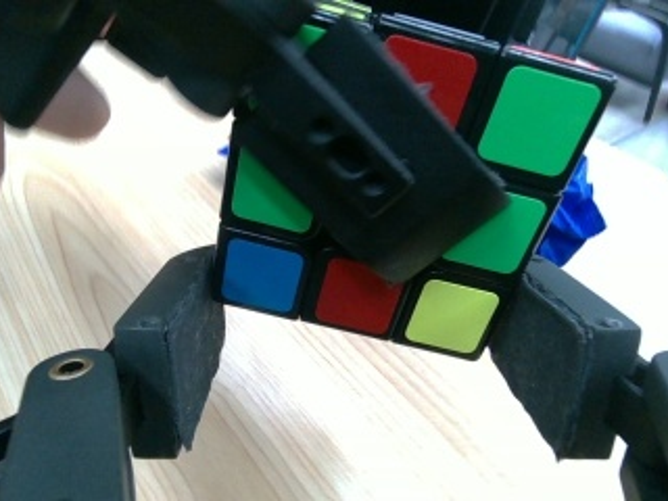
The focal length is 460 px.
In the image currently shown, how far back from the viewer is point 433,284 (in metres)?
0.080

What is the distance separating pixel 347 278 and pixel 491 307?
1.05 inches

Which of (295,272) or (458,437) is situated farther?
(458,437)

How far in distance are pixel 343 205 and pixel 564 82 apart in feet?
0.116

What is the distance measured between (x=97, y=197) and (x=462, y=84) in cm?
22.3

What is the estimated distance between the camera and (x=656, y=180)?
1.359 feet

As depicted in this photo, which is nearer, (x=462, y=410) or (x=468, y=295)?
(x=468, y=295)

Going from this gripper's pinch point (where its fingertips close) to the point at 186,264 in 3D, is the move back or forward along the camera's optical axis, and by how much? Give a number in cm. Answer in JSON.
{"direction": "back", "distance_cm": 2.6}

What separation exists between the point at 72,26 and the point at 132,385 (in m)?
0.052

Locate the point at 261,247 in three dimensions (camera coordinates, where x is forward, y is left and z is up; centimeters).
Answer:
(7.9, 1.3, 0.1)

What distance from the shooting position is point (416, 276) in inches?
3.15

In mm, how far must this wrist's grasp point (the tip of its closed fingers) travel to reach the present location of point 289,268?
35

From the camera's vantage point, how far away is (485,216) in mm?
70

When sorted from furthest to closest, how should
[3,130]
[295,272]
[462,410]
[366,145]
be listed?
[462,410], [3,130], [295,272], [366,145]

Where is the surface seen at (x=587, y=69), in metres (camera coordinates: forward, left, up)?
(0.064, -0.035, 0.025)

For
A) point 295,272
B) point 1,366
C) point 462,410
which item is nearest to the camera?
point 295,272

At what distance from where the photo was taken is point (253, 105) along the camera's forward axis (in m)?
0.061

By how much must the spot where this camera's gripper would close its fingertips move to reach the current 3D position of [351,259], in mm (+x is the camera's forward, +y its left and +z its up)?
(-34, 1, 5)

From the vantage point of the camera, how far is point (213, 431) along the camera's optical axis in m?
0.158

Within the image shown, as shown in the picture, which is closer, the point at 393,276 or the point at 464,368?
the point at 393,276

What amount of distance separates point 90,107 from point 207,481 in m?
0.118

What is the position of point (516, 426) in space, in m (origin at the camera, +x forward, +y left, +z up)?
(0.188, -0.075, -0.072)

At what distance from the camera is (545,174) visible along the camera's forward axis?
0.071 m

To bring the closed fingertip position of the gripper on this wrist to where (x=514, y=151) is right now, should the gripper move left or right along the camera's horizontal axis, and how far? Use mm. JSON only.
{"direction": "right", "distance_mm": 23}

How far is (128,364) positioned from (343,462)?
11.5 centimetres

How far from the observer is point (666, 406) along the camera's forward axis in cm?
5.8

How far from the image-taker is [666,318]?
0.868 feet
